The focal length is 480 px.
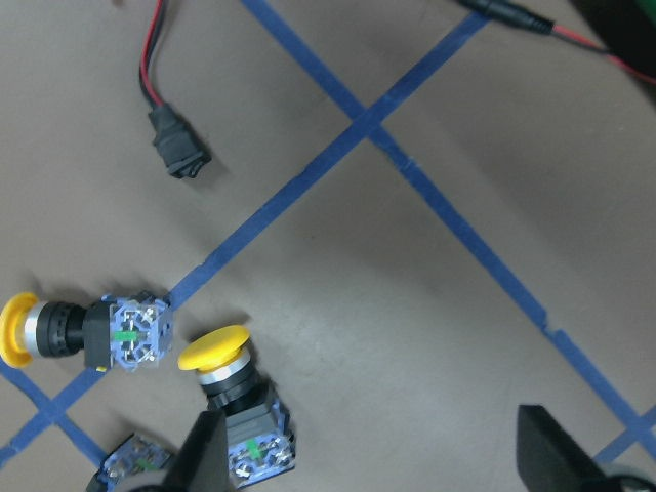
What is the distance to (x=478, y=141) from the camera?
0.856 ft

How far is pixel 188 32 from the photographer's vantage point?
25.3 centimetres

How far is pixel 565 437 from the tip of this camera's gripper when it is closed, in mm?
62

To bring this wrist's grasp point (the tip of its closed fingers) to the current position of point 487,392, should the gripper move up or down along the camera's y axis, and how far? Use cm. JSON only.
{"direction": "down", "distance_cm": 2.6}

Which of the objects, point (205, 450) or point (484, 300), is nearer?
point (205, 450)

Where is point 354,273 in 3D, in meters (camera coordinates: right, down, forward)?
(0.013, 0.014, 0.266)

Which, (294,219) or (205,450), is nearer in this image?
(205,450)

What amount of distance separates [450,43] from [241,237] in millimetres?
155

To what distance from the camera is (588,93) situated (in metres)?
0.258

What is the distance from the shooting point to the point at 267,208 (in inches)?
10.31

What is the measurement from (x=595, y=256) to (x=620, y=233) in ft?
0.063

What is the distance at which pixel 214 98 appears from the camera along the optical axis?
25.6 cm

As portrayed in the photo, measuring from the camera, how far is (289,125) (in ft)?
0.847

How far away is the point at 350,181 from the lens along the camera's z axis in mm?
262

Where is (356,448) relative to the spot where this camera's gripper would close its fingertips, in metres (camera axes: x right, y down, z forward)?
(0.002, 0.059, 0.115)

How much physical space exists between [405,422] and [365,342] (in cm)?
5.3

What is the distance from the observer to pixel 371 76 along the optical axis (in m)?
0.257

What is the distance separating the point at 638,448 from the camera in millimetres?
279

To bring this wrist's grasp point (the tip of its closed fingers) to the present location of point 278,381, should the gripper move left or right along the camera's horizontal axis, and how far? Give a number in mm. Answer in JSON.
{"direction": "left", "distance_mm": 42}

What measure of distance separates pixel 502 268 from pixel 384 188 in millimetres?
81

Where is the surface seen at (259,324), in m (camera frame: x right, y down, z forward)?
(-0.040, 0.043, 0.268)

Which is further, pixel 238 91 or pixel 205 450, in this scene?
pixel 238 91

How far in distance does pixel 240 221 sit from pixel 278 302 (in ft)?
0.164

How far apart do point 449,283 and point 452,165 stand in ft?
0.215

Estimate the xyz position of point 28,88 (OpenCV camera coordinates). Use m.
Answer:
(-0.162, -0.085, 0.253)
